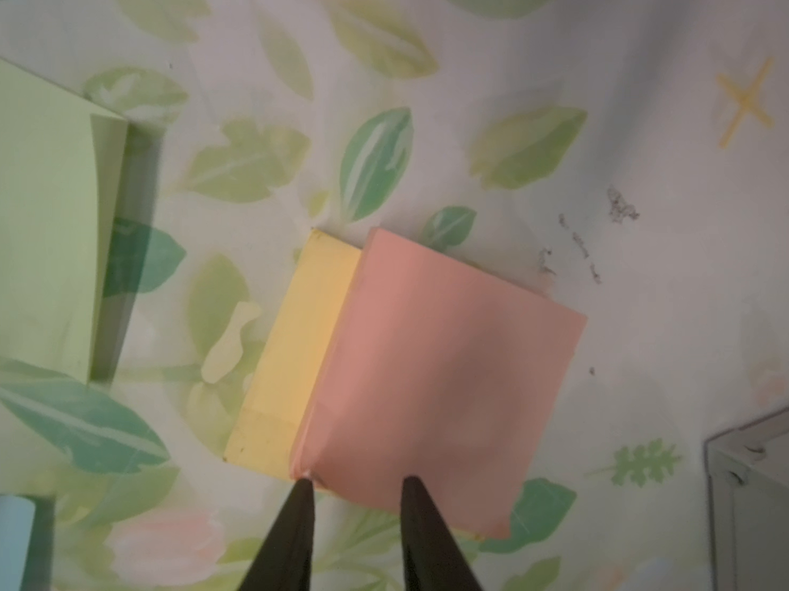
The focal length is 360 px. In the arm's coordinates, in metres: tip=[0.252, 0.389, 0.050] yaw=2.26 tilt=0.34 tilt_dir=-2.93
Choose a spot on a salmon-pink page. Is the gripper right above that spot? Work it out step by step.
Salmon-pink page: at (450, 350)
Going straight down, the gripper lands at: (354, 467)
Offset right in the picture: about 0.029 m
Offset up in the picture: about 0.031 m
Picture right, in the arm's axes = (cos(yaw), sin(yaw)) = (cos(2.26), sin(2.26)) = (-0.636, 0.772)
Picture up, in the arm's axes = (-sin(yaw), cos(yaw)) = (-0.772, -0.636)
Move = offset right * picture right + offset up * picture up = 0.029 * (-0.636, 0.772) + 0.031 * (-0.772, -0.636) = (-0.042, 0.003) m
Goal = tip + move = (0.252, 0.389) + (-0.042, 0.003) = (0.210, 0.392) m
Length of the move = sqrt((-0.042)^2 + 0.003^2) = 0.042 m
Lined up (within 0.02 m)? 0.042 >= 0.02, so no
